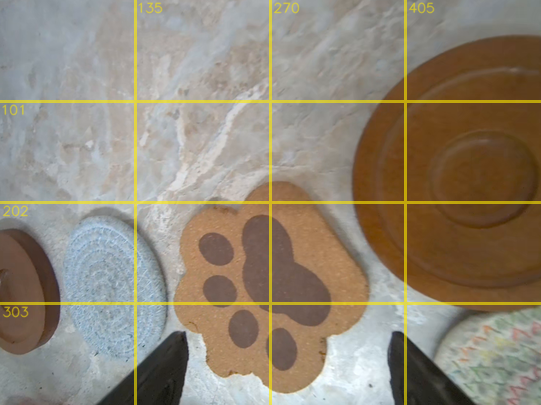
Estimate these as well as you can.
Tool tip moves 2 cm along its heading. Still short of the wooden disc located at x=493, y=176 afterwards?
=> Yes
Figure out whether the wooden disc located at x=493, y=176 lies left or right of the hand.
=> Right
